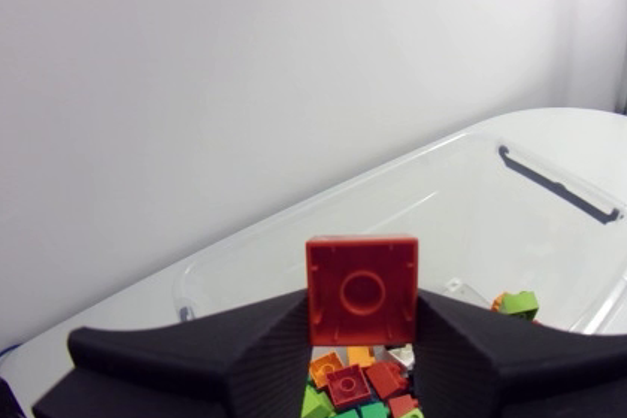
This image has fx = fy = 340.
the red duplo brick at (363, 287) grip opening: 3.2 cm
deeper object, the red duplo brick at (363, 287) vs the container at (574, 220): the container
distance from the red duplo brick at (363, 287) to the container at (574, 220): 21.6 cm
